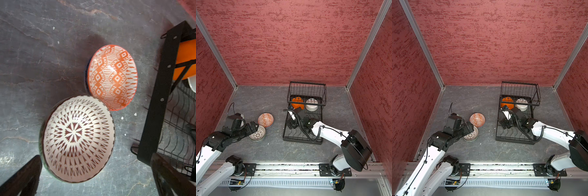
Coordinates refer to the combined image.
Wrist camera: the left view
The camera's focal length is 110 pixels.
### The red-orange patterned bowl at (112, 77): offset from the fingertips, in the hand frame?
Along the gripper's own axes, the red-orange patterned bowl at (112, 77) is offset from the fingertips by 4.0 cm right, 1.0 cm up and 19.2 cm forward.

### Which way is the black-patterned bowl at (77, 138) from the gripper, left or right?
From the hand's current position, the black-patterned bowl at (77, 138) is to the left.

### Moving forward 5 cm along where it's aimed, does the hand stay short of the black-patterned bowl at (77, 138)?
Yes

